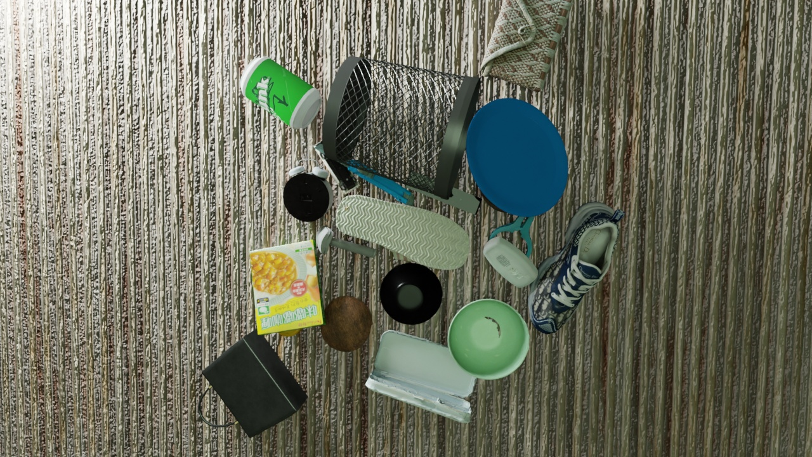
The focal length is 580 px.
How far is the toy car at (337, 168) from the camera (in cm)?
113.1
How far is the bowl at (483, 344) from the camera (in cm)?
110.8
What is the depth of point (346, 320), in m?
1.14
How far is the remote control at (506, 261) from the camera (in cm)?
110.6
